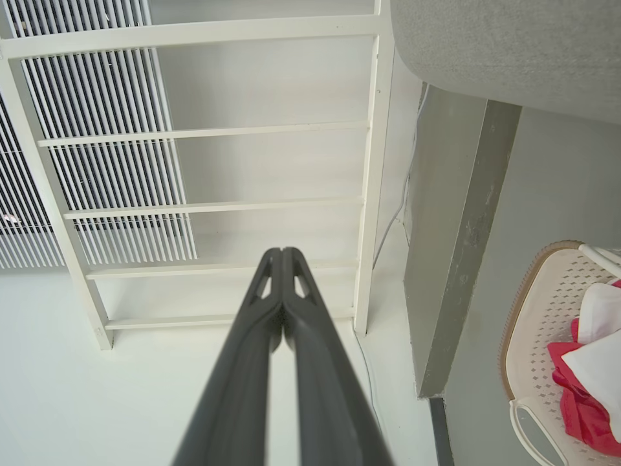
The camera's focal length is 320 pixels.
Compare the surface at (x=103, y=33) with the surface at (x=390, y=406): which one is closer to the camera?
=> surface at (x=103, y=33)
Is the surface at (x=457, y=356) less than 37 cm from the camera?
=> No.
Which one is closer up, the surface at (x=568, y=38) or the surface at (x=76, y=114)?
=> surface at (x=568, y=38)
